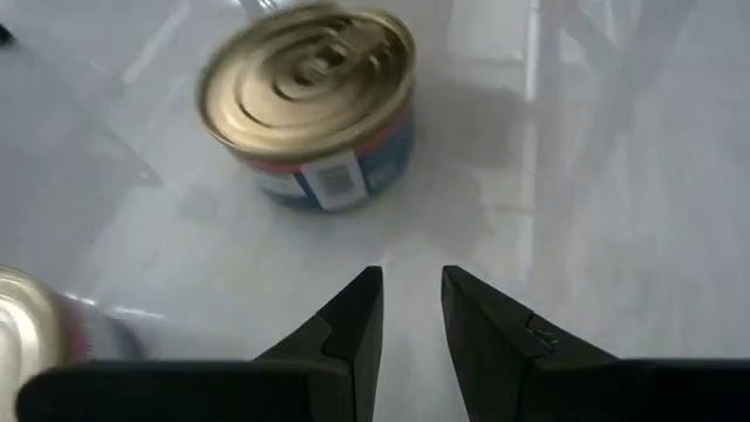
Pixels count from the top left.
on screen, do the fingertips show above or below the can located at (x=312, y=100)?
below
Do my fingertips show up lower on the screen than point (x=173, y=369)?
no
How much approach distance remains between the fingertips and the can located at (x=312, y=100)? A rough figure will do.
approximately 5 cm
